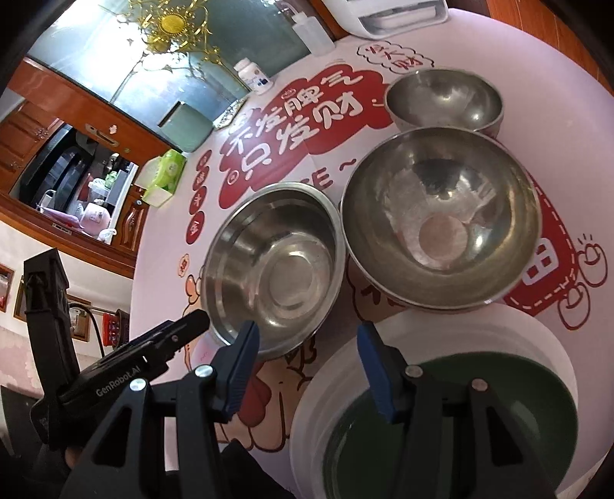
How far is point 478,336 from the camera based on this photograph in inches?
4.46

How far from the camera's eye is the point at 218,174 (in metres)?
0.390

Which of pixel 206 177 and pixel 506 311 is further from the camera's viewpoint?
pixel 206 177

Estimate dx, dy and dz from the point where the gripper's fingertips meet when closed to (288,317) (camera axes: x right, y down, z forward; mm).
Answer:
(-19, 12, 84)

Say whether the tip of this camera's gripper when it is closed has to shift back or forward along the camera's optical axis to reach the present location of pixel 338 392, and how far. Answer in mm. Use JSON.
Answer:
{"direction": "forward", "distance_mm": 20}

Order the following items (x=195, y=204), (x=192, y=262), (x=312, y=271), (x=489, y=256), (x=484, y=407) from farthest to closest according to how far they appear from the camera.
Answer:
(x=195, y=204), (x=192, y=262), (x=312, y=271), (x=489, y=256), (x=484, y=407)

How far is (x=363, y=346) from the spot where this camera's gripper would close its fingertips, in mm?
35

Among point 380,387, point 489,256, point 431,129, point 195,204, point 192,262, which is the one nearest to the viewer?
point 380,387

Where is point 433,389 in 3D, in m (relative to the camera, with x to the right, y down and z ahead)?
(0.043, 0.043, 0.064)

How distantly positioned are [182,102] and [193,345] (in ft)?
1.910

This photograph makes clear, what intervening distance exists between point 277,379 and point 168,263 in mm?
320

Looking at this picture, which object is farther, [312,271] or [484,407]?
[312,271]

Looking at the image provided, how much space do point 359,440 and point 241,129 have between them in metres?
0.524

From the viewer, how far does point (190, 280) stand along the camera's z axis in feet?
1.057

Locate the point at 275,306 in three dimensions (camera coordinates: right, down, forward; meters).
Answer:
(-0.032, 0.041, 0.225)

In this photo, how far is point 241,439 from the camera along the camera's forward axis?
0.193 m

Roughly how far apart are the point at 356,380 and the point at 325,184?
0.193 metres

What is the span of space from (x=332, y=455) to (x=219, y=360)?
0.114 metres

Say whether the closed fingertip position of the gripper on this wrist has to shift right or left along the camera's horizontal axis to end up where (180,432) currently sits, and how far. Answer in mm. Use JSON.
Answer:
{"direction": "left", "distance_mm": 37}

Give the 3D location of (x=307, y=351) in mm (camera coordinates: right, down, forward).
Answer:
(-1, 75, 192)

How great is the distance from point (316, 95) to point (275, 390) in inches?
16.75

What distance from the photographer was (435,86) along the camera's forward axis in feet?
0.495

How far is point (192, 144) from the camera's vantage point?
1.675ft

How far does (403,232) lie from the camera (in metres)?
0.142

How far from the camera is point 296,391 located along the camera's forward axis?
185 mm

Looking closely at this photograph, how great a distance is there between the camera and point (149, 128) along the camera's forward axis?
51.6cm

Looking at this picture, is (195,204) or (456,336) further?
(195,204)
